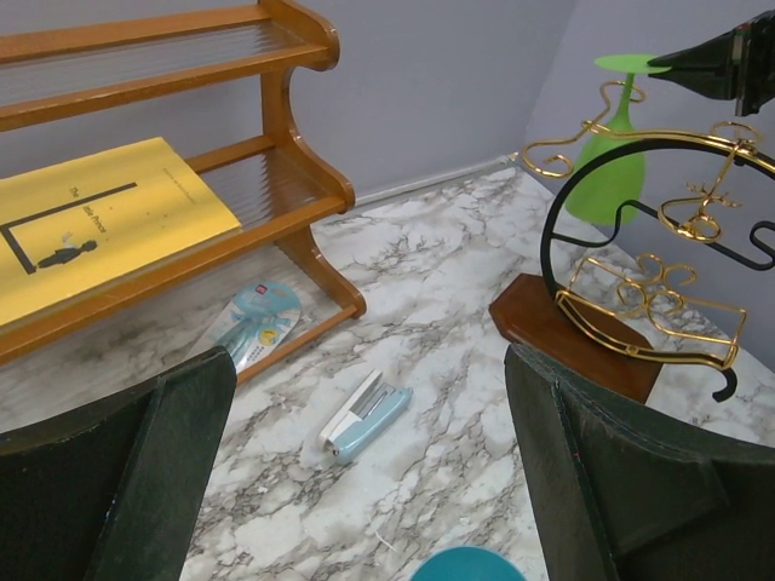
Measured against the claw, the blue cup lies right.
For alignment with the rack located at (273, 36), the direction of travel is left.
Depth-wise, along the approach, the rack located at (273, 36) lies in front of the fingers by 35.8 centimeters.
